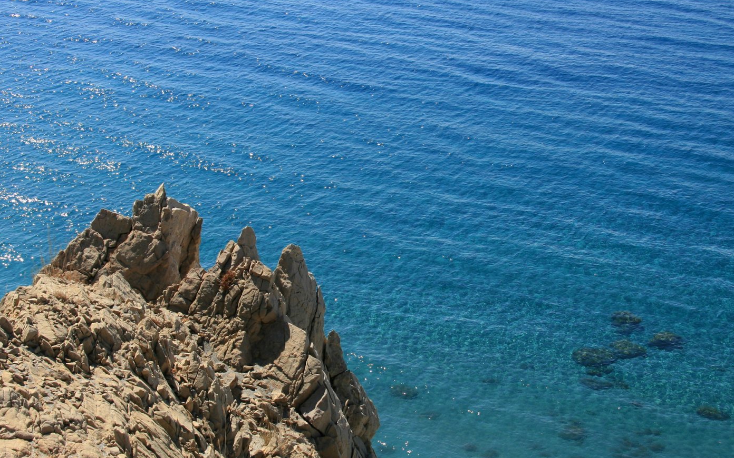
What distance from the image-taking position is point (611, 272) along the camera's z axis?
60768mm

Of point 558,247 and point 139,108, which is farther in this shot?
point 139,108

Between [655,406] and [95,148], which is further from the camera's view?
[95,148]

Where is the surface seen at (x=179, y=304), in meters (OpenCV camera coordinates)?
(-6.99, 2.81, 30.11)

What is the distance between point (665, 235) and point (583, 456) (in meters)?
25.8

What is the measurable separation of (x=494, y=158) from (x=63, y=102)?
136ft

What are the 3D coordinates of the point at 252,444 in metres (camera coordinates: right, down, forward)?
(-3.49, 6.59, 24.82)

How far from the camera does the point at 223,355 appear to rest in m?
28.5

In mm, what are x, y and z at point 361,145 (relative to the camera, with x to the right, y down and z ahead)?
(-471, -7808, 75570)

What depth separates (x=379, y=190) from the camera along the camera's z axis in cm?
6941

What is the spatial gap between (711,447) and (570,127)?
3984 centimetres

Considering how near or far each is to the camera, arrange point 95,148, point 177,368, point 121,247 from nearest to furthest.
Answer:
point 177,368 < point 121,247 < point 95,148

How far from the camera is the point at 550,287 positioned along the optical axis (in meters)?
59.4

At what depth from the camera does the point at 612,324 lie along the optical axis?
184 feet

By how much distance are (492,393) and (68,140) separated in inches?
1744

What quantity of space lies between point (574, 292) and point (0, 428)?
46197 mm

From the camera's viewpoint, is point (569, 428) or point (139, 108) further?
point (139, 108)

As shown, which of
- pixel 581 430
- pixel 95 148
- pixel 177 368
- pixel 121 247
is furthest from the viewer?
pixel 95 148

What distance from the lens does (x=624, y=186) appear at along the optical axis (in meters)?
70.7

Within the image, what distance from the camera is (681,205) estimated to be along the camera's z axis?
224ft

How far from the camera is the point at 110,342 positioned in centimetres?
2438

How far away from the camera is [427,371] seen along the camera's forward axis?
2022 inches

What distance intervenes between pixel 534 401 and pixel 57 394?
34149 mm
